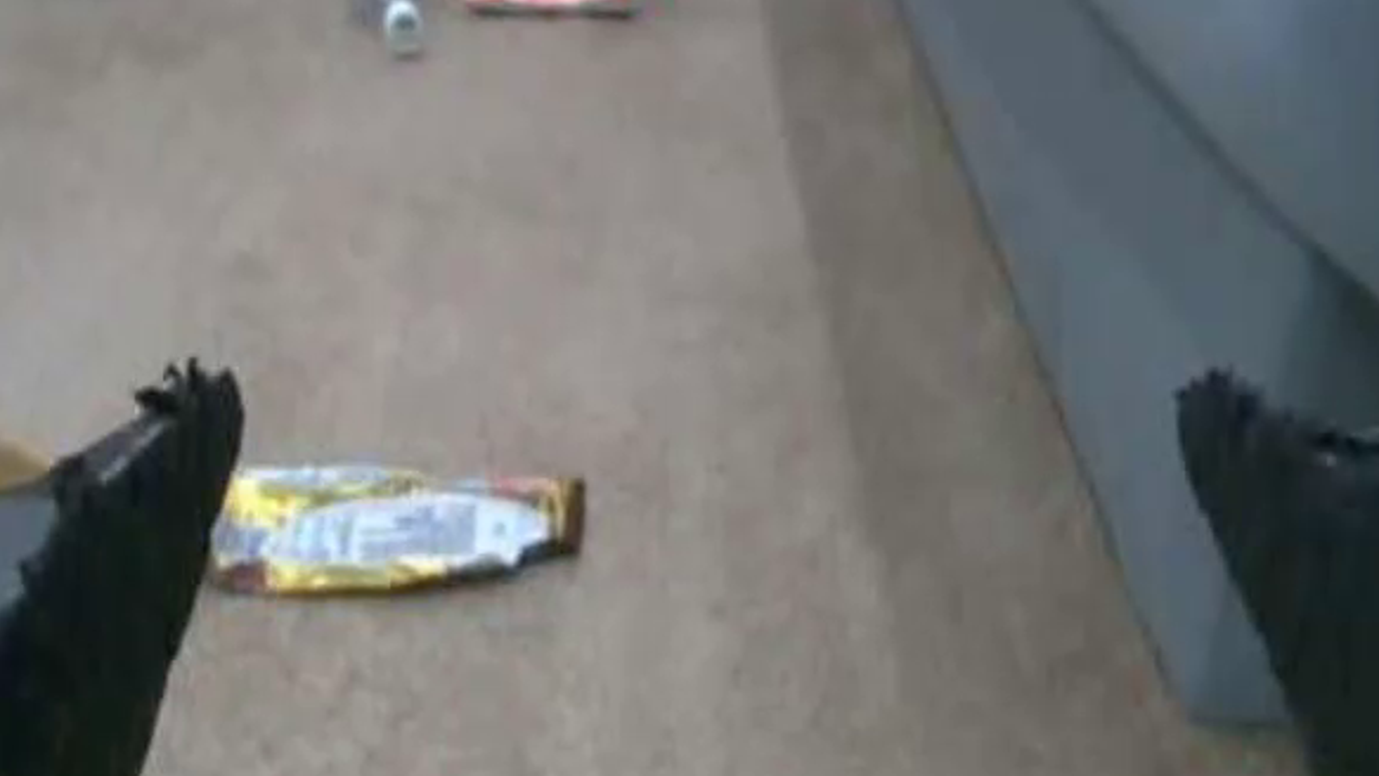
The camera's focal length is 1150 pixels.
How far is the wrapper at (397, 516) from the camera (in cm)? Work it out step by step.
True size ≈ 5.8 cm
Endpoints: (397, 469), (397, 592)
Size in the image = 592 − 469 = 123 px
Depth = focal length × true size / size in the image = 1150 × 5.8 / 123 = 54.2 cm
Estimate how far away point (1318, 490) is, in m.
0.103
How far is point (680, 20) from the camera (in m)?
1.046
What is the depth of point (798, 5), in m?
1.067
